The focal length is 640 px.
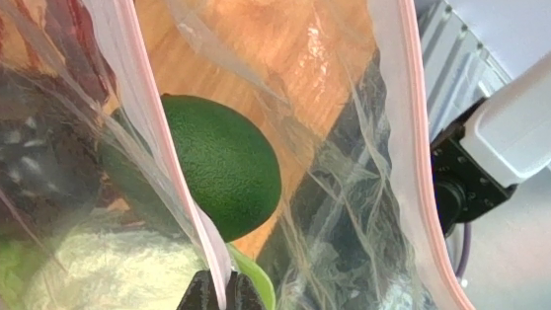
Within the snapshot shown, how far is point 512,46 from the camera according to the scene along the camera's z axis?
791 millimetres

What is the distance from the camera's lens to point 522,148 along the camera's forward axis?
444mm

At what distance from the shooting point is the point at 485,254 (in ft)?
2.22

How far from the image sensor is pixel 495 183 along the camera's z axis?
1.531 ft

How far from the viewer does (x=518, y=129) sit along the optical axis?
43.9 centimetres

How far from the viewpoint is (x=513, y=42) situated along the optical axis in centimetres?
78.6

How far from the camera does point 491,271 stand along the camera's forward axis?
673 millimetres

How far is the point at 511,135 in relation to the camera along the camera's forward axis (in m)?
0.44
